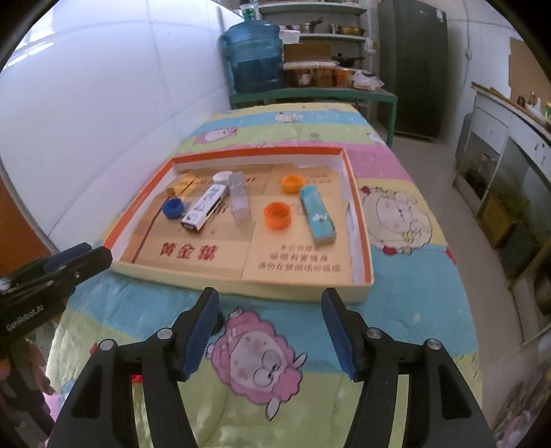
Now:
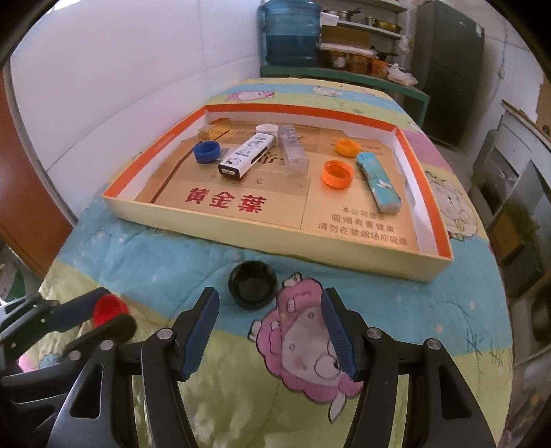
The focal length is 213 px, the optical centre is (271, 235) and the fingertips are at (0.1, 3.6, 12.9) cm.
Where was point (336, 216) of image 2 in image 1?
[274, 255]
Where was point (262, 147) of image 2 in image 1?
[215, 199]
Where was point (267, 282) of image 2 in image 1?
[216, 316]
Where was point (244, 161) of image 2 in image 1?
[200, 216]
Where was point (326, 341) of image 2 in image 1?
[261, 357]
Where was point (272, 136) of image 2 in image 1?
[224, 185]
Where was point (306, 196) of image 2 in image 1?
[250, 240]
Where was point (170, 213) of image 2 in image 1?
[146, 270]
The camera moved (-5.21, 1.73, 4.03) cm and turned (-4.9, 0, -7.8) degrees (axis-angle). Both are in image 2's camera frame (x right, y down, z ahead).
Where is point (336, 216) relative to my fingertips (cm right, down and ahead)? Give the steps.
Same point in image 1: (274, 255)
Lens distortion: small
Corrected for the turn = (274, 255) rotated by (4.9, 0, 7.8) degrees = (272, 237)
Shift in x = 272 - 336 = -64 px
Pixels from centre = 272 - 271 = 1 px
Depth = (focal length * move right - pixels from centre * move ahead) / shift = (213 * (-5.21) - 1 * 4.03) / (-64) = (-1109.73 - 4.03) / (-64) = -1113.76 / (-64) = 17.4 cm
Right of the camera ≈ 5.5 cm
Down from the camera ≈ -1.6 cm
Offset = (right, down, depth) - fingertips = (5.5, -1.6, 17.4) - (0.1, 3.6, 12.9) = (5.4, -5.2, 4.5) cm
Between the fingers? no
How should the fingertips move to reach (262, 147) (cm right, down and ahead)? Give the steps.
Same point in image 1: (215, 199)
Lens distortion: small
Corrected for the turn = (215, 199) rotated by (4.9, 0, 7.8) degrees = (221, 173)
Shift in x = 221 - 262 = -41 px
Pixels from centre = 221 - 271 = -50 px
Depth = (focal length * move right - pixels from centre * move ahead) / shift = (213 * (-5.21) - (-50) * 4.03) / (-41) = (-1109.73 - (-201.5)) / (-41) = -908.23 / (-41) = 22.2 cm
Right of the camera ≈ -1.0 cm
Down from the camera ≈ -9.8 cm
Offset = (right, down, depth) - fingertips = (-1.0, -9.8, 22.2) - (0.1, 3.6, 12.9) = (-1.1, -13.4, 9.3) cm
Between the fingers? no
